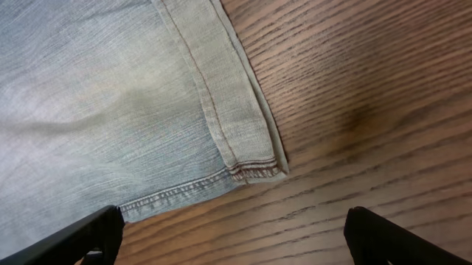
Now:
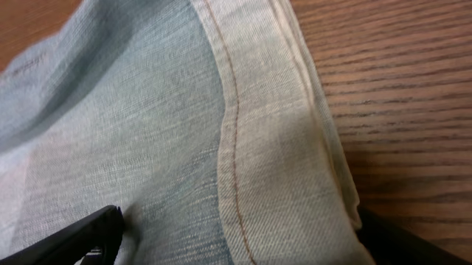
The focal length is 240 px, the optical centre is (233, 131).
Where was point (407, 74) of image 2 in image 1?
out of view
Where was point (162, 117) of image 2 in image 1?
out of view
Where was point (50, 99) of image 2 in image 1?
out of view
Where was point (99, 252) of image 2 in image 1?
on the gripper
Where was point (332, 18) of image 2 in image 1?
out of view
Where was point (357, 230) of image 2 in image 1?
on the gripper
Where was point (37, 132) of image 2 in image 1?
out of view
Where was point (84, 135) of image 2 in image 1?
out of view
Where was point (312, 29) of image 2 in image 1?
out of view
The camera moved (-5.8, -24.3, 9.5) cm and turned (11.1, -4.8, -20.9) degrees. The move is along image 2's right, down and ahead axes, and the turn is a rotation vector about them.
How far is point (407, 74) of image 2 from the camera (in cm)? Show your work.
Match in image 1: out of view, so can't triangulate
Depth ≈ 9.7 cm
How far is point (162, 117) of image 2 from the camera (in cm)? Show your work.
Match in image 1: out of view, so can't triangulate
Depth ≈ 12.7 cm
